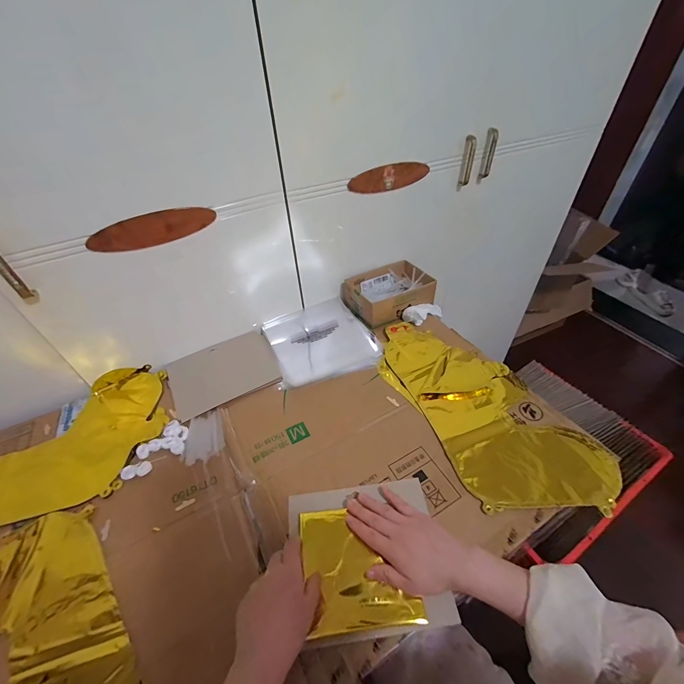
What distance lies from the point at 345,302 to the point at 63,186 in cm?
57.8

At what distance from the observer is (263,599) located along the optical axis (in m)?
0.323

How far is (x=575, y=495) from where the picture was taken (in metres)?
0.460

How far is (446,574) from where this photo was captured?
36.1cm

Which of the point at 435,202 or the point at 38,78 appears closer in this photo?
the point at 38,78

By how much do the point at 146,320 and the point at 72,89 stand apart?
0.399 metres

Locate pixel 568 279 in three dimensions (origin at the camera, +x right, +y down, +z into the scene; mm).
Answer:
(1140, -312, 1601)

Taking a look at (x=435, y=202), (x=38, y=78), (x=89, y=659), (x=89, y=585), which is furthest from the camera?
(x=435, y=202)

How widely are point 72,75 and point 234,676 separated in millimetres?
851

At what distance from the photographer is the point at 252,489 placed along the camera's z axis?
18.76 inches

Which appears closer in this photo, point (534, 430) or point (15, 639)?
point (15, 639)

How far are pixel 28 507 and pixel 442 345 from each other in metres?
0.750

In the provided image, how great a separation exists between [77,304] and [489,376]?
0.760 m

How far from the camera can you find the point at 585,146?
90.1 centimetres

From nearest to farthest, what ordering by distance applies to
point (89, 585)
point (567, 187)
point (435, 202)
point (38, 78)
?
point (89, 585), point (38, 78), point (567, 187), point (435, 202)

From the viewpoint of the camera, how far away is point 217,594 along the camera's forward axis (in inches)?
15.13

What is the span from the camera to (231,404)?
591mm

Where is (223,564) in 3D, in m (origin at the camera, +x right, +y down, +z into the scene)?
(-0.151, 0.284, 0.408)

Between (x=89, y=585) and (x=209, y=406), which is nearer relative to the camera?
(x=89, y=585)

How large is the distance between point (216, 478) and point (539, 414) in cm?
54.9

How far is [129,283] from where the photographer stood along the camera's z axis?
609 mm

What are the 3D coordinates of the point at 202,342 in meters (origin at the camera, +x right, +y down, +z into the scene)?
(-0.314, 0.001, 0.720)

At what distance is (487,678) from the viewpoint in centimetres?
43.7
